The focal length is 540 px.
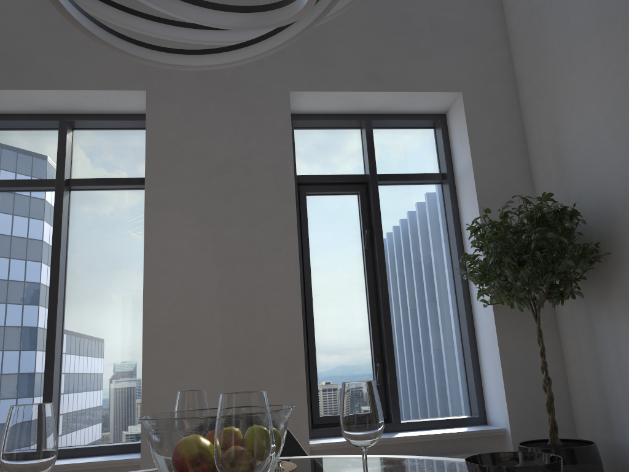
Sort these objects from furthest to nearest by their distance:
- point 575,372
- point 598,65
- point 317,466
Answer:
point 575,372 > point 598,65 > point 317,466

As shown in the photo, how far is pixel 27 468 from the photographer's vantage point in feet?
2.73

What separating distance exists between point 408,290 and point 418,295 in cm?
9

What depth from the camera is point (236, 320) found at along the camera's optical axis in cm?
346

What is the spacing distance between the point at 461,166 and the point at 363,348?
156 centimetres

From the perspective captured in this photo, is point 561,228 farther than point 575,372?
No

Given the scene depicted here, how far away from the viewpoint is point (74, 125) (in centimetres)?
409

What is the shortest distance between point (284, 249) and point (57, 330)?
1622 millimetres

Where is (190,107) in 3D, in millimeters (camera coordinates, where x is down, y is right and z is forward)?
(-893, -863, 3796)

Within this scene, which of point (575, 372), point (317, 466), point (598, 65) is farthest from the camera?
point (575, 372)

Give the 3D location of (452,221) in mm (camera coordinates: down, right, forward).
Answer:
(-112, 1066, 4210)

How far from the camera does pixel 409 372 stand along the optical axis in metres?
3.98

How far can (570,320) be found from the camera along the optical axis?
3.58m

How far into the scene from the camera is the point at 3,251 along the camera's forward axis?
3.85m

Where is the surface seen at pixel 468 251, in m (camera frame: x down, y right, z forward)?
(0.11, 1.15, 4.07)

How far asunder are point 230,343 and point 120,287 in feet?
3.34

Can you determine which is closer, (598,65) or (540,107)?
(598,65)

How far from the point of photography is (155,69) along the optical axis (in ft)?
12.6

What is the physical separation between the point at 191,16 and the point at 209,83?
98.2 inches

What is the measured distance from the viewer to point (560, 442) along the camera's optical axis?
10.1 feet

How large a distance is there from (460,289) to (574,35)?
188cm

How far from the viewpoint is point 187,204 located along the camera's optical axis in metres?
3.62

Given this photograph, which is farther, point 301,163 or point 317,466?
point 301,163
